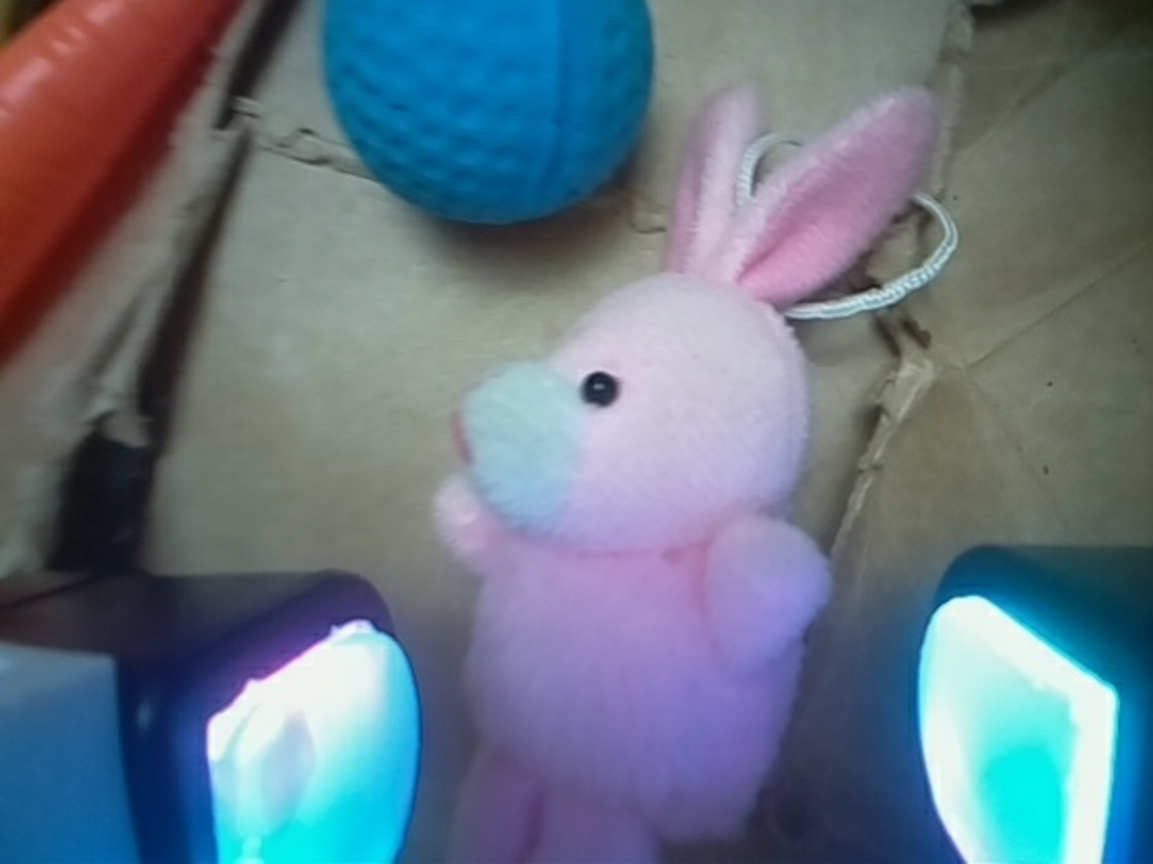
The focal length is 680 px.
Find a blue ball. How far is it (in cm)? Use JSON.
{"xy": [487, 19], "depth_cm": 7.0}
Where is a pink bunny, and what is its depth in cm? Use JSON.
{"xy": [652, 590], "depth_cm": 7.0}
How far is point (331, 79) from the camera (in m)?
0.076
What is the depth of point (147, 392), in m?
0.099
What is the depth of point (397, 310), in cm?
10.1
